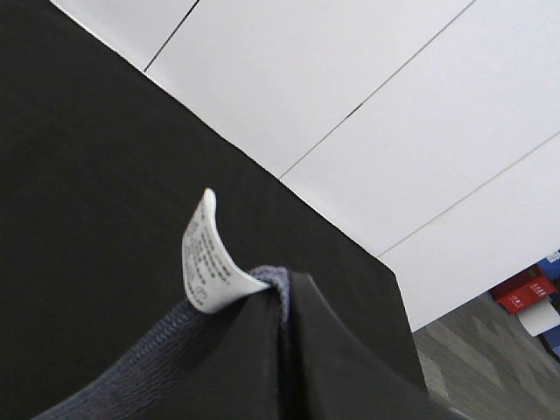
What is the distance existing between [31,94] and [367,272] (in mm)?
823

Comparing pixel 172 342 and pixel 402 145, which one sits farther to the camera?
pixel 402 145

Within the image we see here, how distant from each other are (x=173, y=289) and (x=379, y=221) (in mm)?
719

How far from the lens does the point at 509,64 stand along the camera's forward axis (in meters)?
0.94

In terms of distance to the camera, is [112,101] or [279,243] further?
[279,243]

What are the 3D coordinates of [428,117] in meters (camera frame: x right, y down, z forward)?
(0.350, -0.171, 1.013)

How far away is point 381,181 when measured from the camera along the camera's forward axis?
1.11 metres

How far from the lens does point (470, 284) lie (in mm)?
1335

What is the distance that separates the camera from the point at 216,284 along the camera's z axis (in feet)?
0.35

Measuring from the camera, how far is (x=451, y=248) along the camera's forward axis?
124.2cm

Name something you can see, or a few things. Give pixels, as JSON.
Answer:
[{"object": "white tag", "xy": [208, 258]}]

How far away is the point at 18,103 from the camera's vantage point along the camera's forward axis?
2.027 ft

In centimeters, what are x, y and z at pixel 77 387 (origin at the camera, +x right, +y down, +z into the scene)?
(-19.7, 19.3, 42.8)

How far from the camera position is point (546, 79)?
96.2 cm

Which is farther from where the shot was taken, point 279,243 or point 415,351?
point 415,351

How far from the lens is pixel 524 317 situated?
5307 millimetres

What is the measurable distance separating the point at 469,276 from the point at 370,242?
13.74 inches

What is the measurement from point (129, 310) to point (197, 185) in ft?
1.05
